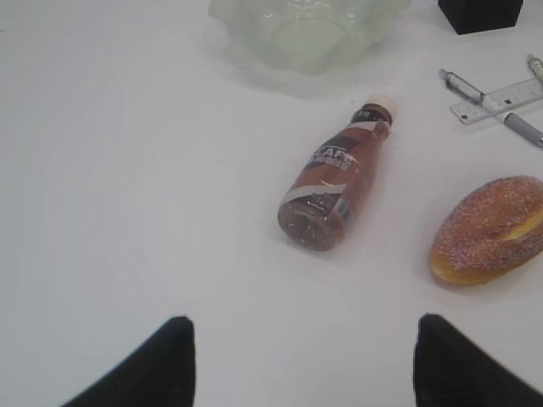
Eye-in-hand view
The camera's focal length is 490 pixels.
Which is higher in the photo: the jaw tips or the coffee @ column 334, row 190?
The coffee @ column 334, row 190 is higher in the photo.
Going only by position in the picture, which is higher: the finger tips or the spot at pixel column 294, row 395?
In the picture, the finger tips appear higher than the spot at pixel column 294, row 395.
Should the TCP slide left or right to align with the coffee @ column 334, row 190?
The answer is right.
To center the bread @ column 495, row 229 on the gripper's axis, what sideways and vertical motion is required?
The alignment correction needed for the bread @ column 495, row 229 in the end effector's frame is 13.9 cm to the right and 5.7 cm down.
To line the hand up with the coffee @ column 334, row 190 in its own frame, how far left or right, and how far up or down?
You'd move 2.6 cm to the right and 3.9 cm down.
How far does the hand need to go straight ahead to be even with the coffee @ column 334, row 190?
25.9 cm in the pointing direction.
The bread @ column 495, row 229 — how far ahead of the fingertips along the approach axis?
It's 22.4 cm.
